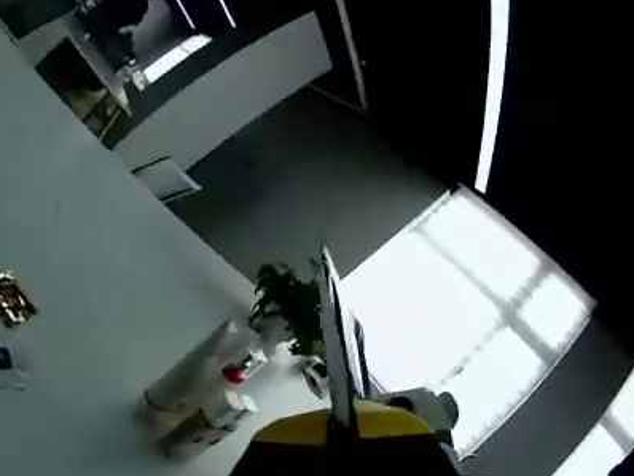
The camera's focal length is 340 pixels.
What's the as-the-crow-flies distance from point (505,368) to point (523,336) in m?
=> 0.30
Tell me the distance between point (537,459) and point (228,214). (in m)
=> 3.65
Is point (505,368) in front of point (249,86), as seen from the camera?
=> Yes.
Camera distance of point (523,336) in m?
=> 2.26
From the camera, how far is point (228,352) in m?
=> 0.36
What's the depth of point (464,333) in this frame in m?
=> 2.42
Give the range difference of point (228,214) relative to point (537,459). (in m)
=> 1.76
